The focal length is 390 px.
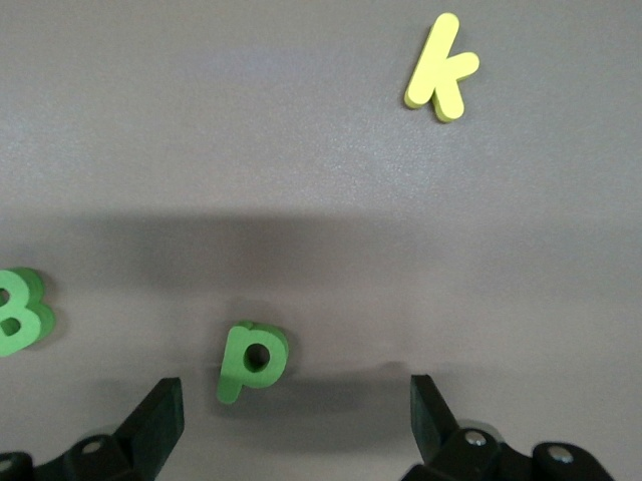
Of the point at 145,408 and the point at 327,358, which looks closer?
the point at 145,408

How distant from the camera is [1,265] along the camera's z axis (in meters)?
0.151

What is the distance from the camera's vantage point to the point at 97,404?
0.517ft

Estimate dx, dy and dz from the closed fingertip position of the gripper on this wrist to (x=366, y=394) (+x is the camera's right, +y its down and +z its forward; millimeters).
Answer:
(29, 3, -5)

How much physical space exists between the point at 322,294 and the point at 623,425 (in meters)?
0.139

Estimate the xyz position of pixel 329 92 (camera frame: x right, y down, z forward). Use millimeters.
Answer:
(2, -57, 146)

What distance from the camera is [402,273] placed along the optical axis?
0.154m

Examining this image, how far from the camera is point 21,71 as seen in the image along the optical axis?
14.4cm

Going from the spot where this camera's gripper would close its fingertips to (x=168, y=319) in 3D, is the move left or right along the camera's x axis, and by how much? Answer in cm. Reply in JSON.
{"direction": "left", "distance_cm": 5.1}

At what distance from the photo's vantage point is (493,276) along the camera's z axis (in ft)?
0.507

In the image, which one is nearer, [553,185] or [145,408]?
[145,408]

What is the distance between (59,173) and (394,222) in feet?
0.428

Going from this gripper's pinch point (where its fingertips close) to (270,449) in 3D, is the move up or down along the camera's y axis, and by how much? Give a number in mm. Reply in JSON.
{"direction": "down", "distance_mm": 27}

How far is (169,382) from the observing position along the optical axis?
14.2 centimetres

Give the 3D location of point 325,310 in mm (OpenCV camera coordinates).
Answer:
(1, 27, 155)

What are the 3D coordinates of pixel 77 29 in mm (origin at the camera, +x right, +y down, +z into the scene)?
(-91, -79, 142)

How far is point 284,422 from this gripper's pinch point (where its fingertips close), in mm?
16

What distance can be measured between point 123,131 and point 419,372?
0.150 meters

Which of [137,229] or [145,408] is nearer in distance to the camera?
[145,408]

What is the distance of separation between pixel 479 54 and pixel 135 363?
0.594 feet

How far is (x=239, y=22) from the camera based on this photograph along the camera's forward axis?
143mm

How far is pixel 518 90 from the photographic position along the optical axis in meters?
0.147

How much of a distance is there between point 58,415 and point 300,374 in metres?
0.101

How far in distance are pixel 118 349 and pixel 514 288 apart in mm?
161

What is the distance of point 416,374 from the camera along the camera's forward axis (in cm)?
15.8
